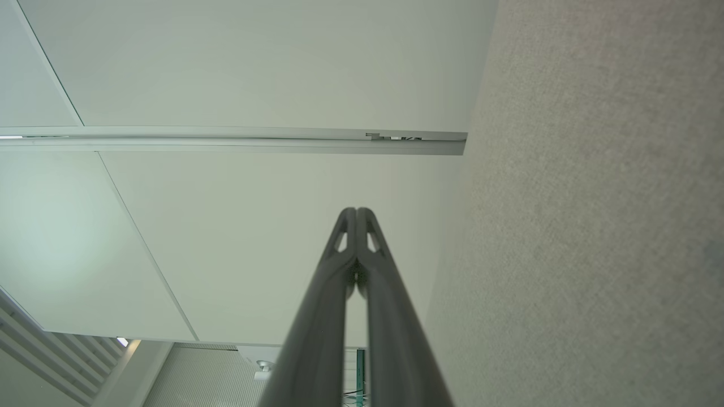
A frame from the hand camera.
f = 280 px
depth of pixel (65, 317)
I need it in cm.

103.8 cm

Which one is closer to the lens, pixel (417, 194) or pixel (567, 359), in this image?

pixel (567, 359)

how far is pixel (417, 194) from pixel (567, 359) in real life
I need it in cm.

63.2 cm

